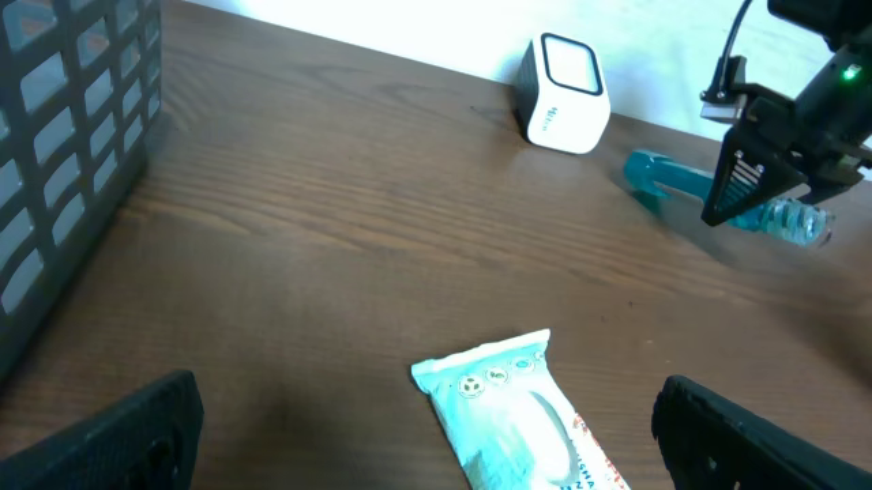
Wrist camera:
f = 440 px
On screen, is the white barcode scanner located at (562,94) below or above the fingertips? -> Above
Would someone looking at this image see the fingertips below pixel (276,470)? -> No
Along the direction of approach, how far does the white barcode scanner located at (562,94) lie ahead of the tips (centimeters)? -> 40.8 centimeters
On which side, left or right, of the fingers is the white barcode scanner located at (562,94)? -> Right
